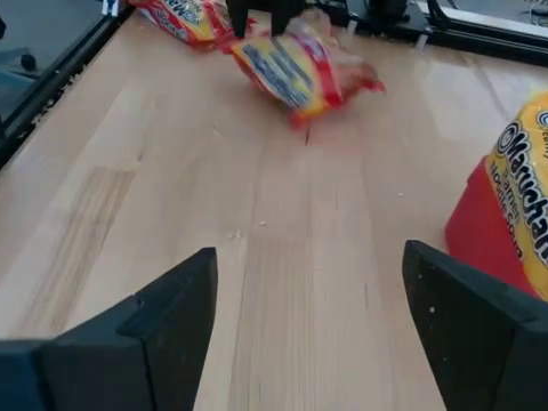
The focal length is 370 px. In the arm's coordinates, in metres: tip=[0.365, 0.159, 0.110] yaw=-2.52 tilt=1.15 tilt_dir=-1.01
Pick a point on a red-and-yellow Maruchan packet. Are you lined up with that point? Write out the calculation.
Red-and-yellow Maruchan packet: pixel (193, 18)
Spot straight below the gripper: (260, 399)
Gap right in the image ≈ -0.089 m
Gap up in the image ≈ 0.402 m
Image right, in the arm's axes = (cos(yaw), sin(yaw)) = (cos(-2.52), sin(-2.52)) = (-0.813, -0.582)
Image up, in the arm's axes = (-sin(yaw), cos(yaw)) = (0.582, -0.813)
Move = gap right * image right + gap up * image up = -0.089 * (-0.813, -0.582) + 0.402 * (0.582, -0.813) = (0.306, -0.275) m
Goal = tip + move = (0.365, 0.159) + (0.306, -0.275) = (0.671, -0.116) m
Distance to move = sqrt(0.306^2 + (-0.275)^2) = 0.411 m
Lined up (within 0.02 m)? 0.411 >= 0.02, so no
